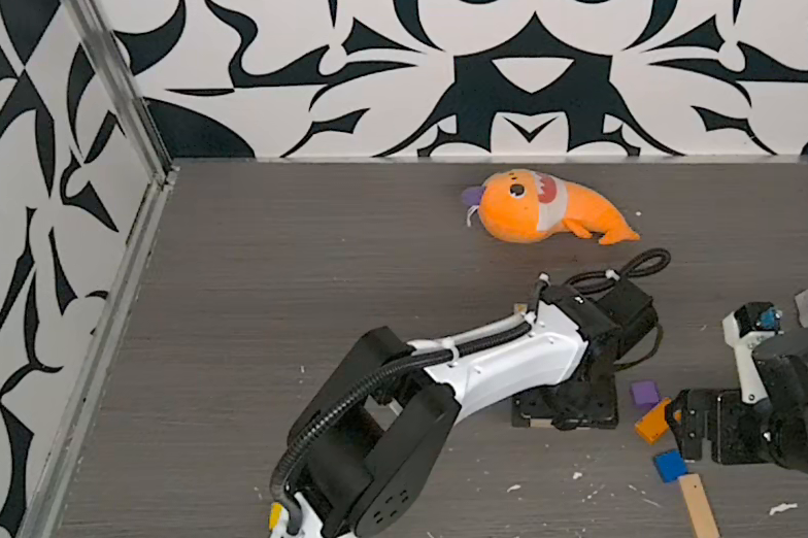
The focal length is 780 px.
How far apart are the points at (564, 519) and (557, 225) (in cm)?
40.0
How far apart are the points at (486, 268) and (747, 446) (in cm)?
48.3
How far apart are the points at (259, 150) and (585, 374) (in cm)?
77.4
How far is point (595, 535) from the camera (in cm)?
87.2
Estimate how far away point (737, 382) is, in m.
0.720
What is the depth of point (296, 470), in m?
0.576
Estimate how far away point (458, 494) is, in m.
0.898
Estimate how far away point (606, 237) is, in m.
1.108
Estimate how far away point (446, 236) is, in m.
1.115
